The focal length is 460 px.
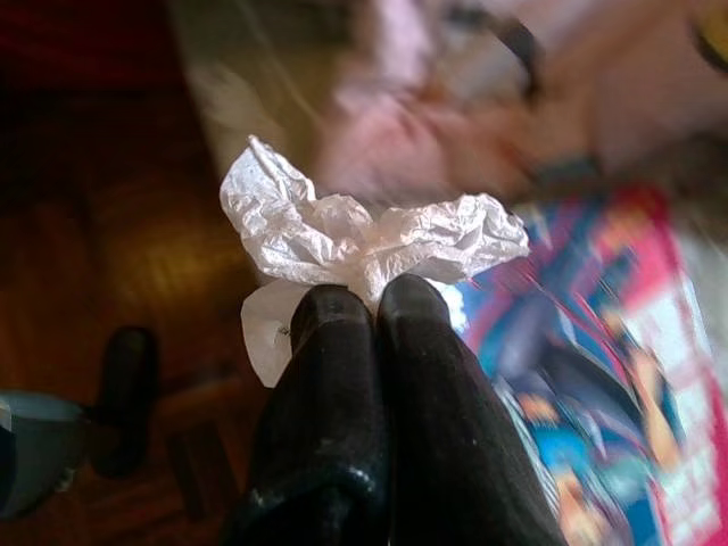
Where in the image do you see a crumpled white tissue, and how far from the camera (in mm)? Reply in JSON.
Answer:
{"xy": [365, 233], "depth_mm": 102}

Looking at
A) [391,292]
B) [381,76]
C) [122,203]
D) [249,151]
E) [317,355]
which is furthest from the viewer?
[122,203]

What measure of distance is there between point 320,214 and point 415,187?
0.142m

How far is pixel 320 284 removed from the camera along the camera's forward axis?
0.306ft

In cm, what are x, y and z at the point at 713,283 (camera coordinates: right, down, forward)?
(18.5, 0.8, 24.0)

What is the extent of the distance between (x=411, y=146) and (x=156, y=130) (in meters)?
0.749

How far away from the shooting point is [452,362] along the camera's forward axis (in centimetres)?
6.3

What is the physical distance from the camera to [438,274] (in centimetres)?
10.1

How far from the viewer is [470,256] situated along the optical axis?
10.3 centimetres

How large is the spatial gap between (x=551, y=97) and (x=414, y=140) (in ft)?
0.253

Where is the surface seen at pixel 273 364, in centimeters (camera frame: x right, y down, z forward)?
(-2.4, 2.5, 12.1)

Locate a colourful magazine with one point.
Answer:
[602,420]

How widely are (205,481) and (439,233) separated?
708 mm

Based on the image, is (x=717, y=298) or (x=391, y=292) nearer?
(x=391, y=292)

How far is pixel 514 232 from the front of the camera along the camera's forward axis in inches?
4.31

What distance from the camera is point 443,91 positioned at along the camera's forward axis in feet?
0.790

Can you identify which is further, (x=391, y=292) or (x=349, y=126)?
(x=349, y=126)

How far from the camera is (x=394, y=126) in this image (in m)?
0.244

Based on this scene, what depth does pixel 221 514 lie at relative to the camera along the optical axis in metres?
0.676
